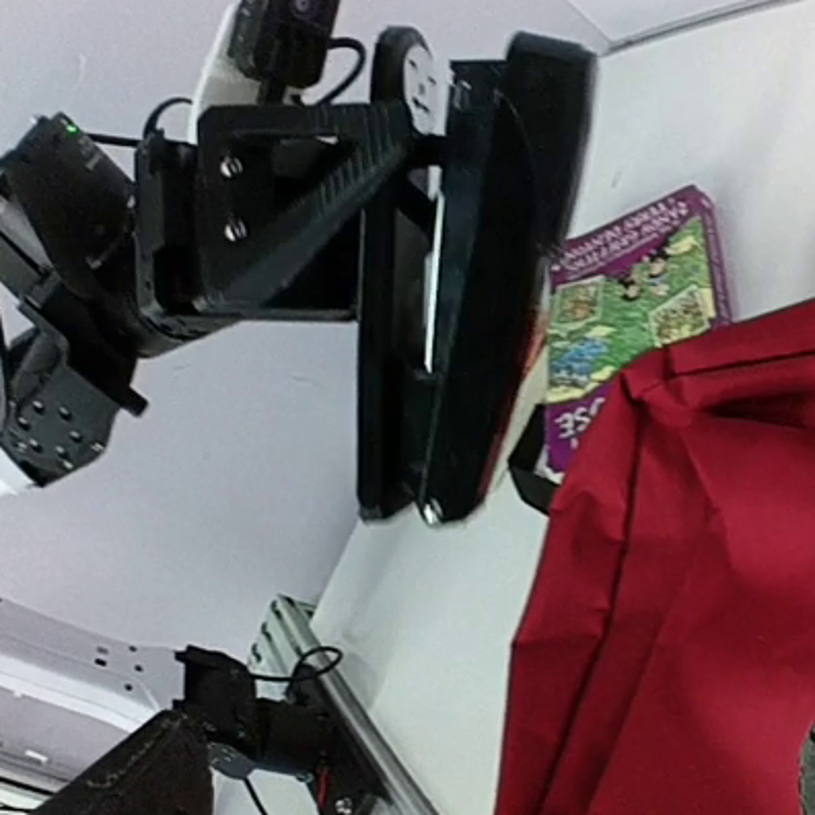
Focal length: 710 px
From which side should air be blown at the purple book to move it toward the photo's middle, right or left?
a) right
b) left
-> a)
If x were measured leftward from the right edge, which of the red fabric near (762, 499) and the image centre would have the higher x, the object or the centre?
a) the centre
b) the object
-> a)
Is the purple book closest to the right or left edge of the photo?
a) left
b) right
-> b)
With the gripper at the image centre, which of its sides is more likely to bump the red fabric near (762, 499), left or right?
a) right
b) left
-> a)
